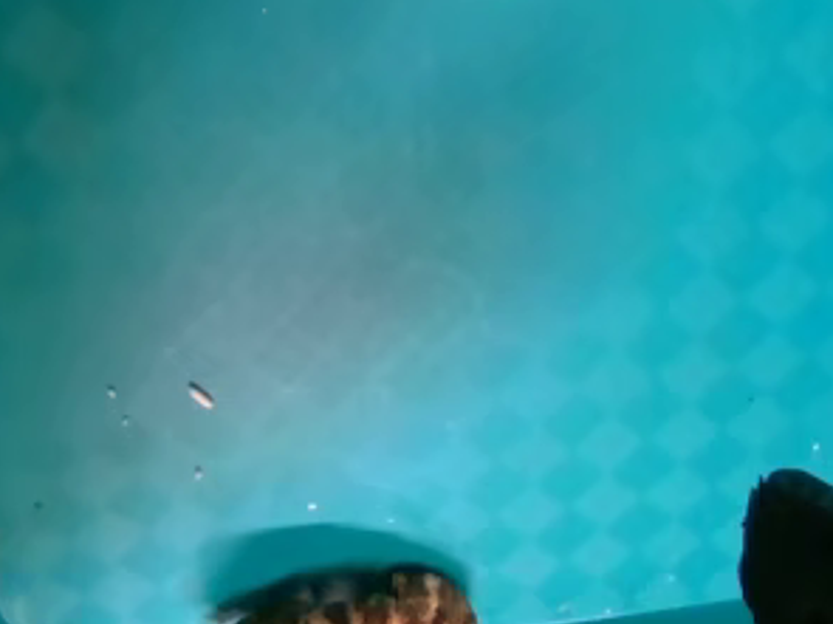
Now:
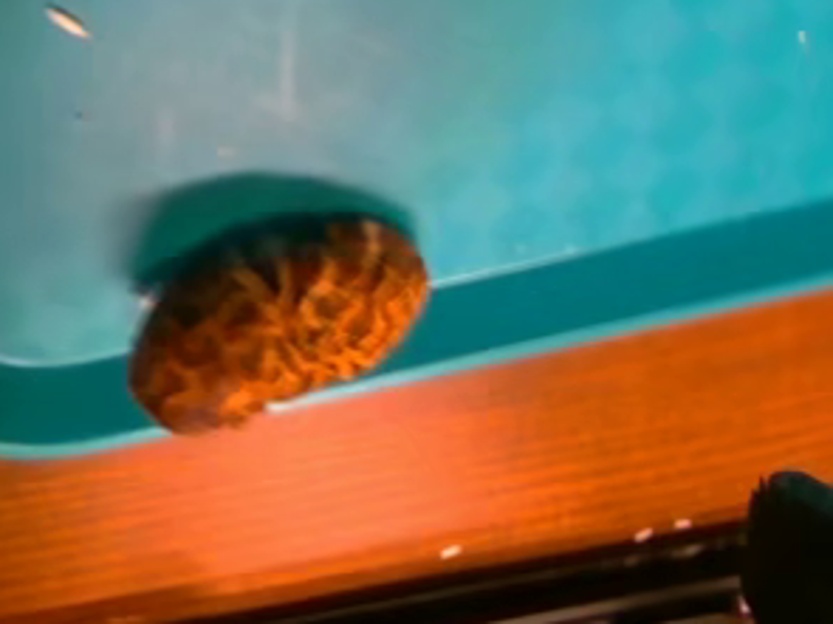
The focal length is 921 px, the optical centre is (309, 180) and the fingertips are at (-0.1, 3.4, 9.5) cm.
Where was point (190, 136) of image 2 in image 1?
[284, 492]
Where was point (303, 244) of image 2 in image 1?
[372, 595]
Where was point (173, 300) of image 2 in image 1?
out of view
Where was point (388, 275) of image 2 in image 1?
out of view
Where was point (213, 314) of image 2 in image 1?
out of view
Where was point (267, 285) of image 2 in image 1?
out of view
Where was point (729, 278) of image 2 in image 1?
out of view
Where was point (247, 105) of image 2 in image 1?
[335, 470]
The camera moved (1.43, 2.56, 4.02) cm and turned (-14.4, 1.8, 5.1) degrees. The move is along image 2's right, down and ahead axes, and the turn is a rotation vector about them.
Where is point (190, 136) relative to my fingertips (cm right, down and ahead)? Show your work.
Match in image 1: (284, 492)
Lens distortion: small
With the camera's turn undone = (284, 492) rotated by (14.4, -1.8, -5.1) degrees = (273, 252)
Parallax in y = 252 - 136 = 116 px
Pixels from centre = 252 - 180 = 72 px
Depth = (focal length * move down - pixels from centre * move ahead) / parallax = (921 * 2.56 - 72 * 4.02) / 116 = (2357.76 - 289.44) / 116 = 2068.32 / 116 = 17.8 cm
Right of the camera = (x - centre x) * depth / focal length = (190 - 309) * 17.8 / 921 = -2.3 cm
Down from the camera = (y - centre y) * depth / focal length = (136 - 180) * 17.8 / 921 = -0.9 cm
Offset = (right, down, depth) - fingertips = (-2.3, -0.9, 17.8) - (-0.1, 3.4, 9.5) = (-2.2, -4.3, 8.3) cm
Would closing now pinch that exact spot? no
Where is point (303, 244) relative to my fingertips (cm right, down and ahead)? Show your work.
Match in image 1: (372, 595)
Lens distortion: small
With the camera's turn undone = (372, 595) rotated by (14.4, -1.8, -5.1) degrees = (363, 334)
Parallax in y = 334 - 244 = 90 px
Pixels from centre = 334 - 180 = 154 px
Depth = (focal length * move down - pixels from centre * move ahead) / parallax = (921 * 2.56 - 154 * 4.02) / 90 = (2357.76 - 619.08) / 90 = 1738.68 / 90 = 19.3 cm
Right of the camera = (x - centre x) * depth / focal length = (303 - 309) * 19.3 / 921 = -0.1 cm
Down from the camera = (y - centre y) * depth / focal length = (244 - 180) * 19.3 / 921 = 1.3 cm
Offset = (right, down, depth) - fingertips = (-0.1, 1.3, 19.3) - (-0.1, 3.4, 9.5) = (0.0, -2.1, 9.8) cm
Would closing now pinch that exact spot? no
